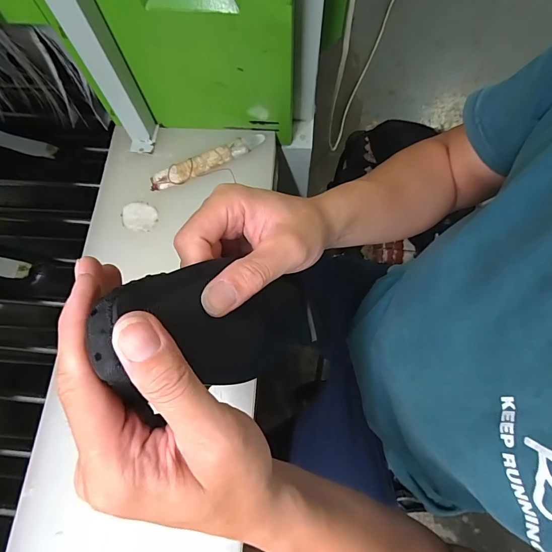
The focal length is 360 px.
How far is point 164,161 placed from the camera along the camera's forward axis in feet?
1.652

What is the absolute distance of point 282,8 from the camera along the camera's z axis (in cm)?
34.7

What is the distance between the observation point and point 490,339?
26.0cm

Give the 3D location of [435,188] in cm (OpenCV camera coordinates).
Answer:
(16.8, -9.2, 37.9)

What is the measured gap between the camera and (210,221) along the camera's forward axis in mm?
232

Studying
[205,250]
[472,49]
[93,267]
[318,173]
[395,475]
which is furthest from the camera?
[472,49]

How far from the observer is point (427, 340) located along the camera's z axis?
1.038 feet

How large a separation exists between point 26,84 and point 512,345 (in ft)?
2.047

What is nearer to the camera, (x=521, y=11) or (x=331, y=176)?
(x=331, y=176)

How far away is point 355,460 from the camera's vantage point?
1.680 feet

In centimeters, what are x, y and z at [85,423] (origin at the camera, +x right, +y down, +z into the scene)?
(-8.2, 6.4, 15.4)

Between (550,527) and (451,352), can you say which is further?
(451,352)

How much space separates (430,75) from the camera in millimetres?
1453

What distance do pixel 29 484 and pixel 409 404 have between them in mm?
408

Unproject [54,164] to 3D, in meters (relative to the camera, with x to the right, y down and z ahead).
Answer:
(-0.338, -0.169, 0.548)

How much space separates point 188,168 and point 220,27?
17.1cm

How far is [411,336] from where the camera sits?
0.338 m

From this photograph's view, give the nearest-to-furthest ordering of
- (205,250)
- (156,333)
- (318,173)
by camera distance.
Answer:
(156,333)
(205,250)
(318,173)

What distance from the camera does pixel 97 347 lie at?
0.158m

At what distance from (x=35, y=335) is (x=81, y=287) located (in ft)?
2.131

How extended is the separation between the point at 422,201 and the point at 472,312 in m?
0.147

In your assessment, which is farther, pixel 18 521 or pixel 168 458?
pixel 18 521

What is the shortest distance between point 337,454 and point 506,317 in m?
0.358
